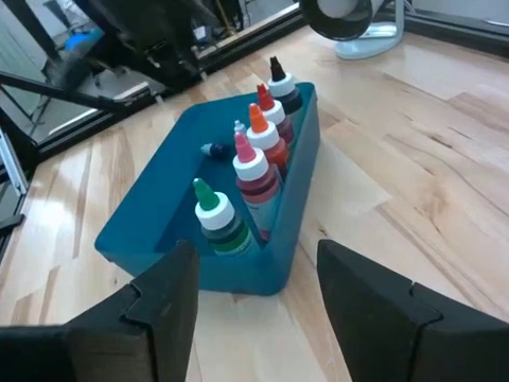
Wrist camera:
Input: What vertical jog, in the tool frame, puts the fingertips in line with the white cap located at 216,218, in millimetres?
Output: Down by 50 mm.
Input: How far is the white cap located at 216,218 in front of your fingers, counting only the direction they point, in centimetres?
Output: About 13.5 cm.
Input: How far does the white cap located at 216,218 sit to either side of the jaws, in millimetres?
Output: Left by 18 mm.
